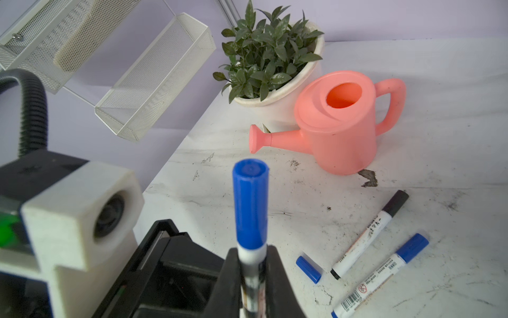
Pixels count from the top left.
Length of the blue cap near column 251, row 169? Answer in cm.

4

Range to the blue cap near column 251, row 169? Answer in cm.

6

